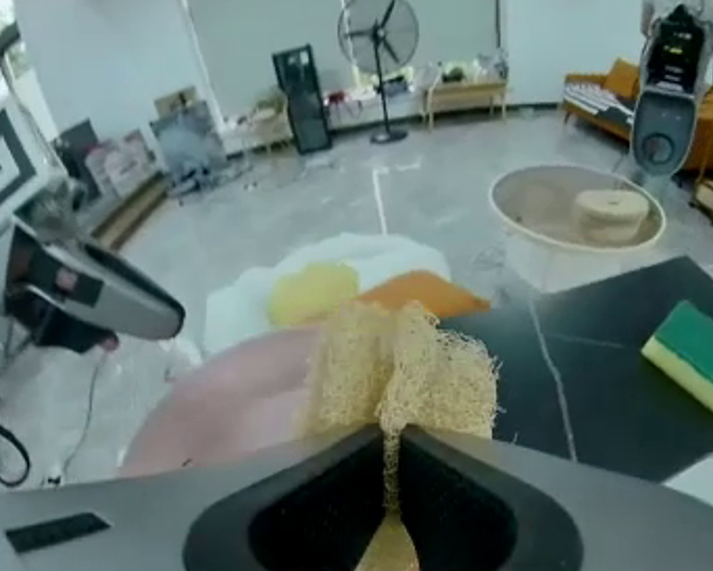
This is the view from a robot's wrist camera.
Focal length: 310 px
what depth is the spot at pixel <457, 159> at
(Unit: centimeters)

~227.0 centimeters

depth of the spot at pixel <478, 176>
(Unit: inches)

~78.9 inches

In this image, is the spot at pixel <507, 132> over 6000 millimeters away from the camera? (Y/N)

N

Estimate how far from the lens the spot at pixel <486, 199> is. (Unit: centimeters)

~176.3 centimeters

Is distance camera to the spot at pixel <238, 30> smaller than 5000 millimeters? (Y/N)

Y

